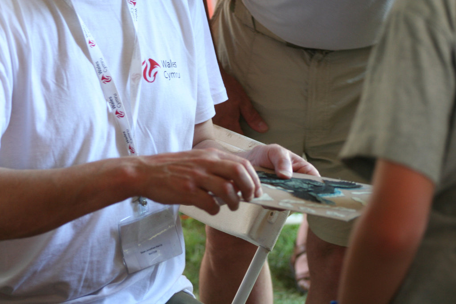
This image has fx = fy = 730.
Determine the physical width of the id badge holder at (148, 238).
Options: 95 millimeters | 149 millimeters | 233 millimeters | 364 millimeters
95 millimeters
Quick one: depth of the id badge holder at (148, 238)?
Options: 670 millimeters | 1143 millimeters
1143 millimeters
